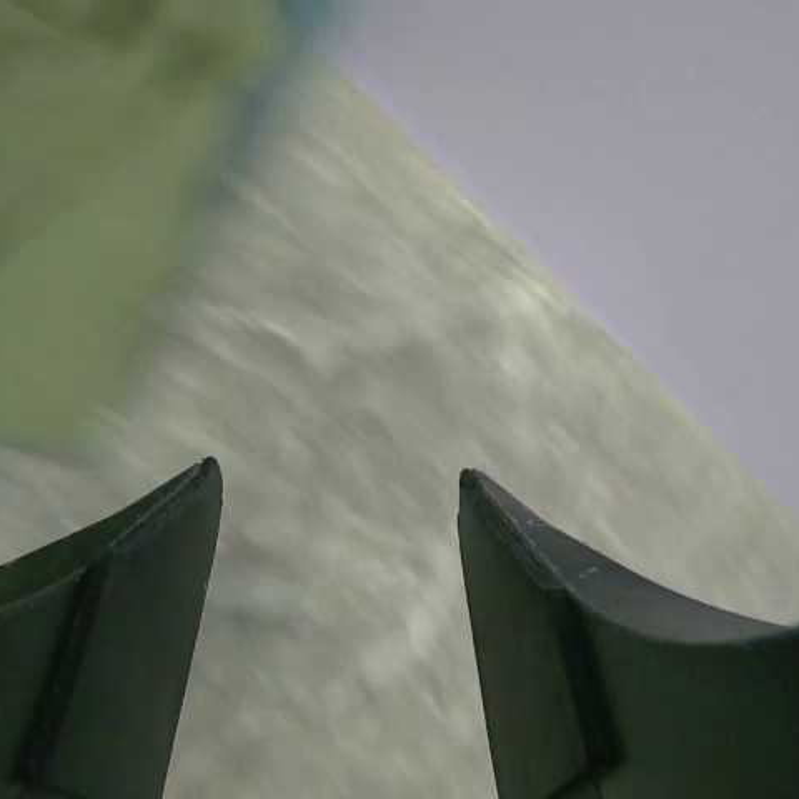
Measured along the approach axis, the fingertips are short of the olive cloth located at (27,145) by 149 mm.
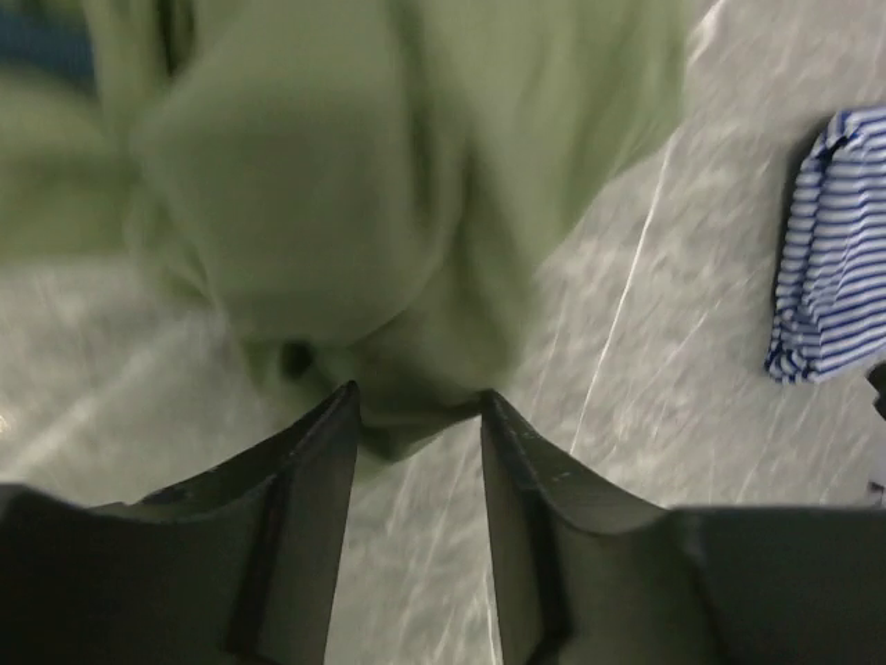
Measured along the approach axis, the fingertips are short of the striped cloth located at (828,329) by 171 mm.
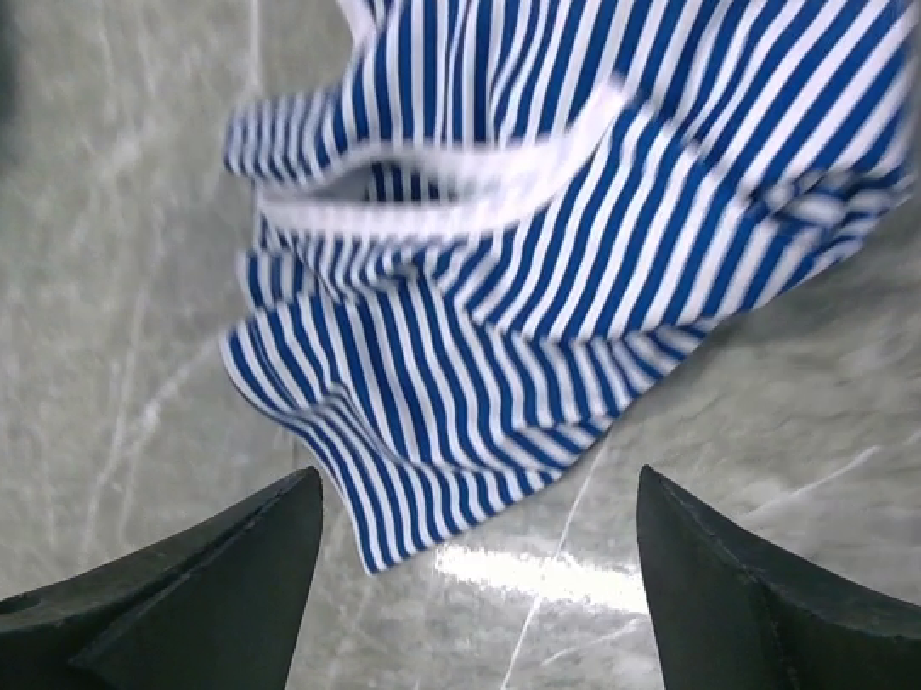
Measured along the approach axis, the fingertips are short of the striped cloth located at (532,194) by 122 mm.
